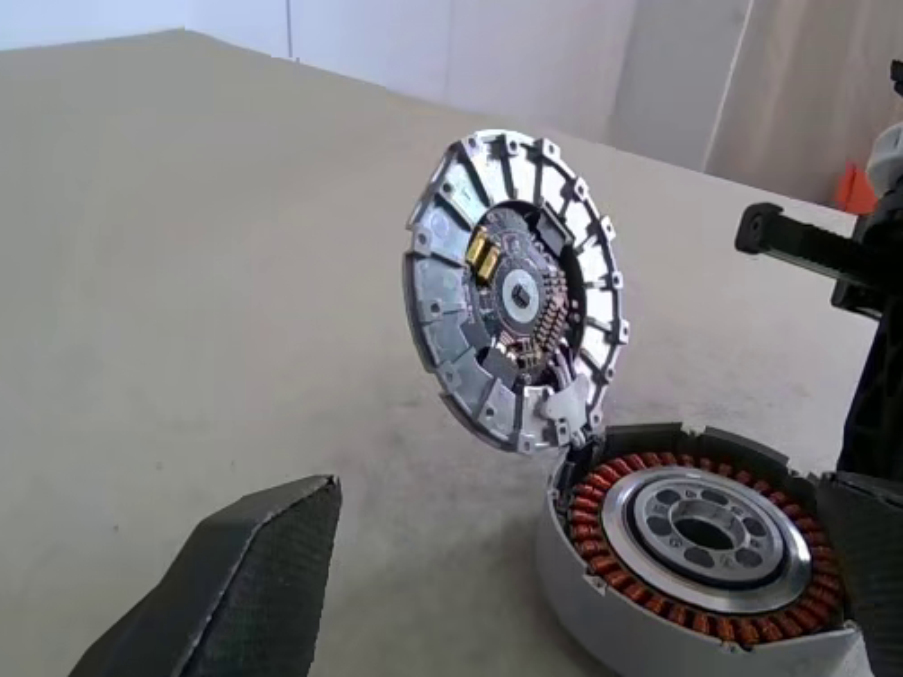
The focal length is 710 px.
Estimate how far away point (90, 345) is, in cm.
28.4
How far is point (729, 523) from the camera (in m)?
0.209
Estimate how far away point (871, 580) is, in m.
0.089
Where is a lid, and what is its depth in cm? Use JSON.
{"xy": [514, 309], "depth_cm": 20.0}
